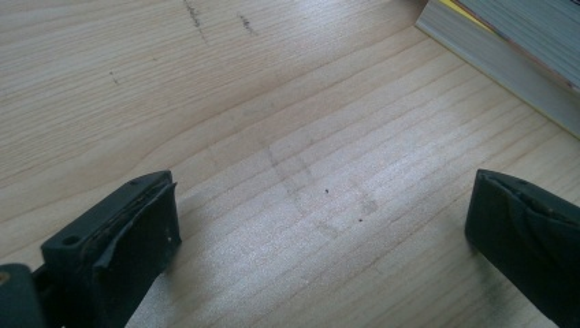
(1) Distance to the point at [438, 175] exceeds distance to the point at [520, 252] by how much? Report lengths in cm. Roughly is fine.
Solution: 4 cm
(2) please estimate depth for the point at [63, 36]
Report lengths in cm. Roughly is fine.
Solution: 14 cm
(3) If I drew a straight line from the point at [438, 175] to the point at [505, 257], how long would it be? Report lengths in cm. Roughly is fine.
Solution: 4 cm
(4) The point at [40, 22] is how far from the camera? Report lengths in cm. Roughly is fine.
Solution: 14 cm
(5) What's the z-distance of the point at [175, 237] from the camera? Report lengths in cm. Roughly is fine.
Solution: 9 cm
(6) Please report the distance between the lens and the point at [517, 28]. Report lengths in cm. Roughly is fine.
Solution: 11 cm
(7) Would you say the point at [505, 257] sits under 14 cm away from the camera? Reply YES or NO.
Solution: YES
